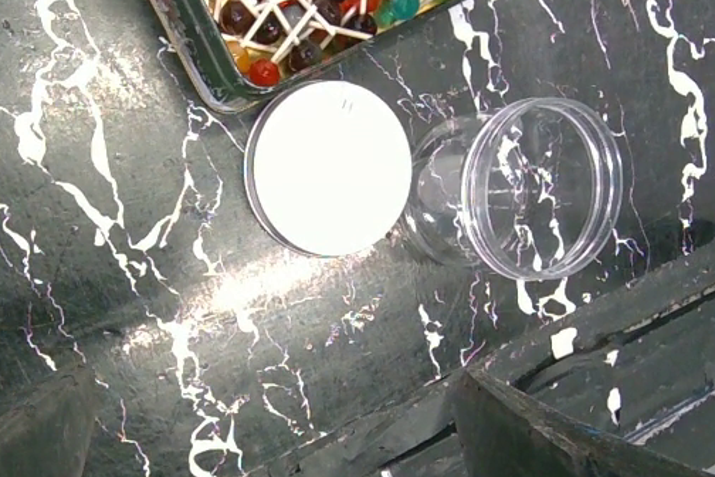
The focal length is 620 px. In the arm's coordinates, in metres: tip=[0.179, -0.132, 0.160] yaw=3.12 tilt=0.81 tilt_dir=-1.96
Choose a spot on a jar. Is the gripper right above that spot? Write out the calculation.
Jar: pixel (517, 172)
Where the gripper would land: (165, 302)
Error right in the image ≈ 0.195 m
Error up in the image ≈ 0.065 m
Image right, in the arm's axes = (cos(yaw), sin(yaw)) = (cos(3.12), sin(3.12)) = (-1.000, 0.022)
Image up, in the arm's axes = (-sin(yaw), cos(yaw)) = (-0.022, -1.000)
Move = error right · image right + error up · image up = 0.195 · (-1.000, 0.022) + 0.065 · (-0.022, -1.000) = (-0.196, -0.061) m
New position = tip + move = (0.179, -0.132) + (-0.196, -0.061) = (-0.017, -0.193) m
Distance to move = √((-0.196)² + (-0.061)²) = 0.205 m
Lined up (within 0.02 m)? 0.205 ≥ 0.02, so no
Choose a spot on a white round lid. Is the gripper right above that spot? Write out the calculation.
White round lid: pixel (329, 151)
Where the gripper would land: (165, 302)
Error right in the image ≈ 0.075 m
Error up in the image ≈ 0.071 m
Image right, in the arm's axes = (cos(yaw), sin(yaw)) = (cos(3.12), sin(3.12)) = (-1.000, 0.022)
Image up, in the arm's axes = (-sin(yaw), cos(yaw)) = (-0.022, -1.000)
Move = error right · image right + error up · image up = 0.075 · (-1.000, 0.022) + 0.071 · (-0.022, -1.000) = (-0.077, -0.069) m
New position = tip + move = (0.179, -0.132) + (-0.077, -0.069) = (0.102, -0.201) m
Distance to move = √((-0.077)² + (-0.069)²) = 0.103 m
Lined up (within 0.02 m)? 0.103 ≥ 0.02, so no
